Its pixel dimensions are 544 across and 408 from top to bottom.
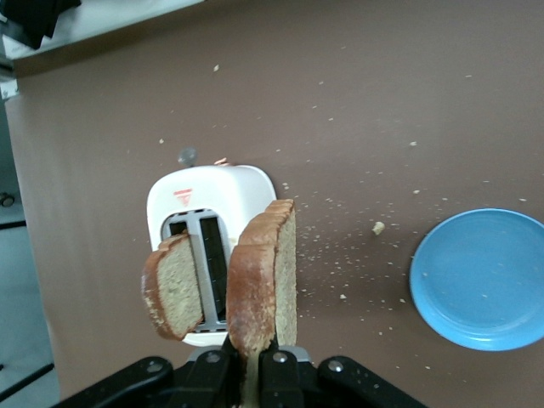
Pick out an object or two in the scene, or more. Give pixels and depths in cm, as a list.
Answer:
- blue plate [483,278]: 45.9 cm
- white toaster [247,184]: 41.7 cm
- brown speckled bread slice [265,270]: 12.6 cm

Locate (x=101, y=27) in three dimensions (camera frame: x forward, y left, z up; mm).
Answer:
(575, 306, 318)

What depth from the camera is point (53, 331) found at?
67.3 centimetres

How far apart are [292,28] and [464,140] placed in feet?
0.986

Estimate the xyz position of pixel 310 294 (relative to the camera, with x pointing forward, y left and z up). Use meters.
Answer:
(0.530, -0.057, -0.140)

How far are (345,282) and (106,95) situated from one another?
1.733ft

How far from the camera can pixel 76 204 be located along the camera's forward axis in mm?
630

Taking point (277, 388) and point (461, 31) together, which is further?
point (461, 31)

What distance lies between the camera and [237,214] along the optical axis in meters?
0.380

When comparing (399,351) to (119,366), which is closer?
(399,351)

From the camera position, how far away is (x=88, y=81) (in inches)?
23.48

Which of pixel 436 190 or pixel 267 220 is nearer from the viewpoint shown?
pixel 267 220

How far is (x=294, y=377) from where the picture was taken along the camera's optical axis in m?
0.103

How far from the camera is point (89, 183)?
0.617m

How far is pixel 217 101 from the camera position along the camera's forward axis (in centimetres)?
53.9

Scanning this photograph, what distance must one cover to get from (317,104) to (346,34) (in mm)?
107

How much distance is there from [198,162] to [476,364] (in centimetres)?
52.9

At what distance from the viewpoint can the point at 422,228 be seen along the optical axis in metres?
0.479
